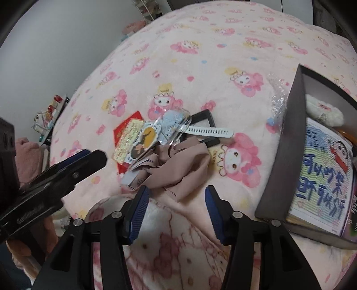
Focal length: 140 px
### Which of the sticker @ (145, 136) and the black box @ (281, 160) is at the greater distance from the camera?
The sticker

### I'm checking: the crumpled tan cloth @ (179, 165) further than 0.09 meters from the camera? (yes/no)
Yes

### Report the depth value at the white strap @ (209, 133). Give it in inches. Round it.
~8 inches

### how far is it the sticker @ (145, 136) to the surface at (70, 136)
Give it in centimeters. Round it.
~31 centimeters

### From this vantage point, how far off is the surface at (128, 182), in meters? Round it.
~0.19 meters

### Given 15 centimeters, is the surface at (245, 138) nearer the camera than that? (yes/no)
No

